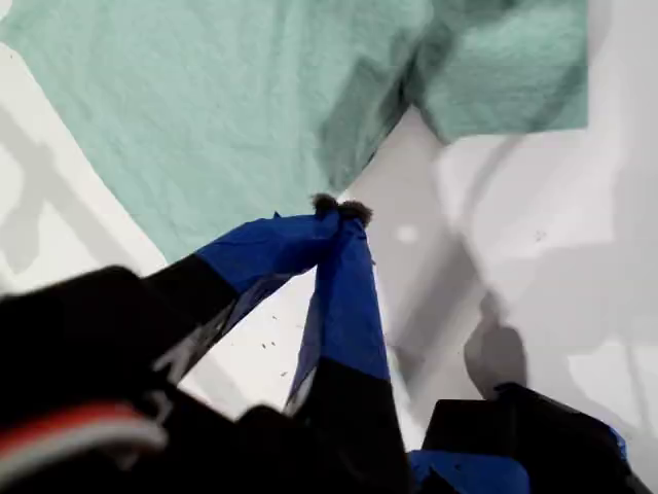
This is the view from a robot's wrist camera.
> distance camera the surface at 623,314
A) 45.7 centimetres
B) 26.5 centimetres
B) 26.5 centimetres
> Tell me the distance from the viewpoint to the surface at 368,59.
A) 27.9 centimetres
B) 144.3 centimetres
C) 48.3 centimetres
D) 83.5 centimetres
A) 27.9 centimetres
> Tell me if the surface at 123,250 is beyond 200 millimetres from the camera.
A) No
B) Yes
B) Yes
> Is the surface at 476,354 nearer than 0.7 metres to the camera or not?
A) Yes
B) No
A) Yes
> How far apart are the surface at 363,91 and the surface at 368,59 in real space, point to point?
1.7 centimetres
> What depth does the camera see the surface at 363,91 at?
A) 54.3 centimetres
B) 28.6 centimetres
B) 28.6 centimetres
